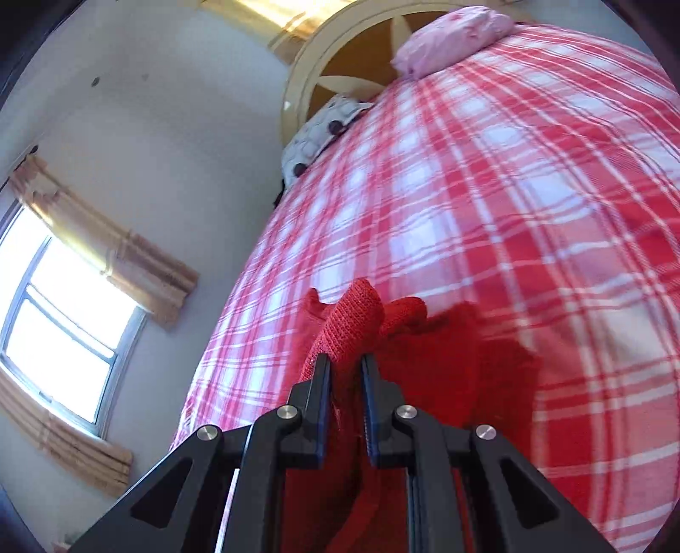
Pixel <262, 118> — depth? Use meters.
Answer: The depth is 1.325 m.
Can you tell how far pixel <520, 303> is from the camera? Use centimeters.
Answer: 15.1 cm or so.
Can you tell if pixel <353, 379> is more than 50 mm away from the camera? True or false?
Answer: true
